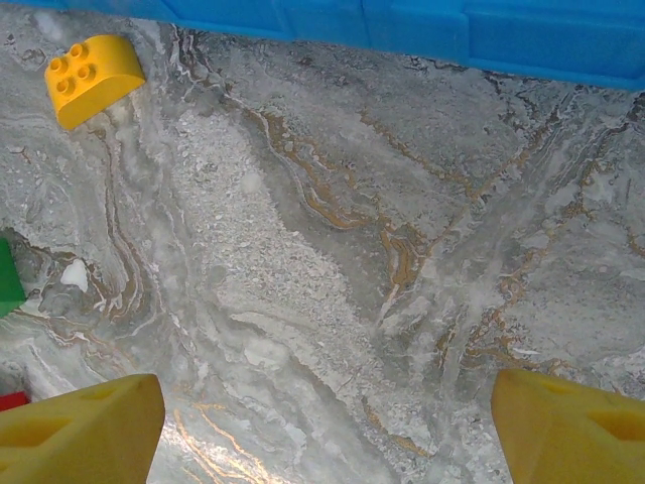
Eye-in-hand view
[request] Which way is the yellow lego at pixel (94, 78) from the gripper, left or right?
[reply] Left.
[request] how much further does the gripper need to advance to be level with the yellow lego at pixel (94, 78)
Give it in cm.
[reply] 18.3 cm.
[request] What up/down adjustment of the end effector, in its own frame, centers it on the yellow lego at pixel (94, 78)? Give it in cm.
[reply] Up 6.1 cm.
